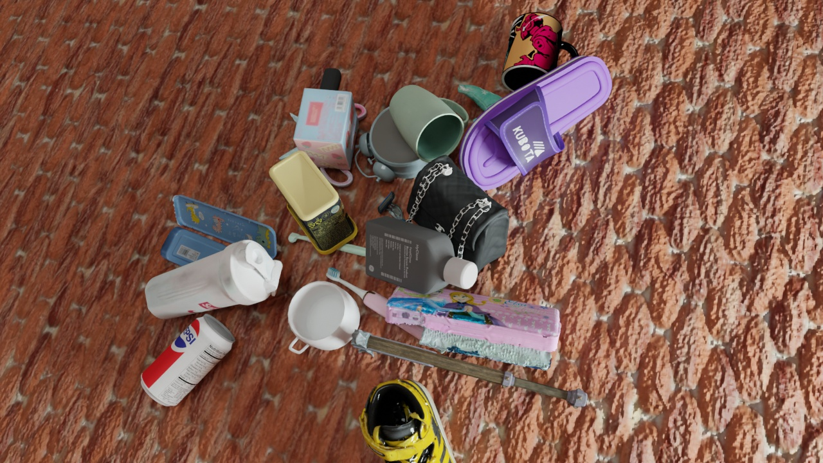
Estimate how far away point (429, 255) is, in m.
0.79
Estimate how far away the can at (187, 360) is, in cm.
89.1
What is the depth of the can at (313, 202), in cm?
90.8
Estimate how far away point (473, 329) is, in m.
0.77
